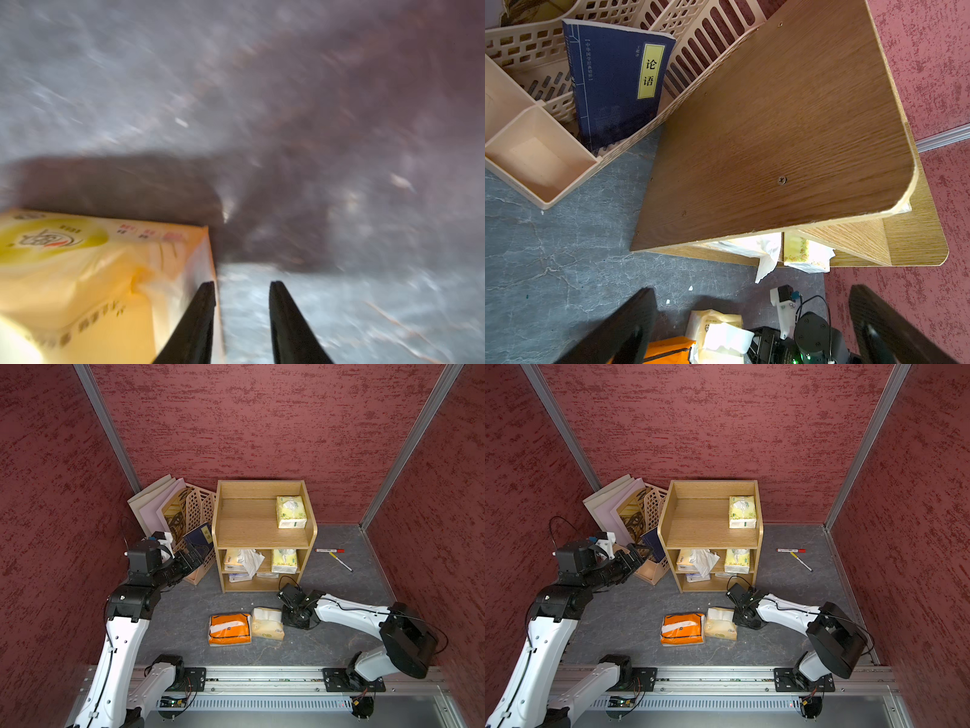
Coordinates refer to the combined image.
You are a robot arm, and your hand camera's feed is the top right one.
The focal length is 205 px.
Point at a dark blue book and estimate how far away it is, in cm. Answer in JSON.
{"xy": [615, 81], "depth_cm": 29.3}
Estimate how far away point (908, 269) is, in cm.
70.2
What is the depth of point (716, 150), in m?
0.25
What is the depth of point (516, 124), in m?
0.24
